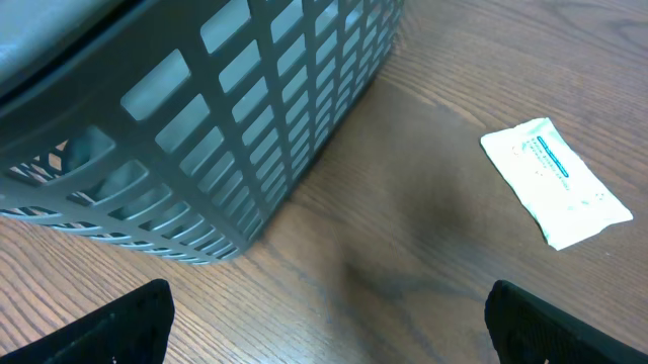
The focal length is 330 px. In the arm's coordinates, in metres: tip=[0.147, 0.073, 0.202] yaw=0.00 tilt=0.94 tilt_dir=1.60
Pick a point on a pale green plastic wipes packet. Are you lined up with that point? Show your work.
Pale green plastic wipes packet: pixel (565, 197)
Going straight down, the gripper lands at: (332, 335)
Gap right in the picture ≈ 0.227 m
Gap up in the picture ≈ 0.122 m
Picture right, in the arm's axes = (cos(yaw), sin(yaw)) = (cos(0.00), sin(0.00)) = (1.000, 0.000)
Picture up, in the arm's axes = (-sin(yaw), cos(yaw)) = (0.000, 1.000)
Move = gap right × picture right + gap up × picture up = 0.227 × (1.000, 0.000) + 0.122 × (0.000, 1.000) = (0.227, 0.122) m
Goal = tip + move = (0.147, 0.073) + (0.227, 0.122) = (0.374, 0.195) m
Length of the move = √(0.227² + 0.122²) = 0.258 m
Lined up (within 0.02 m)? 0.258 ≥ 0.02, so no
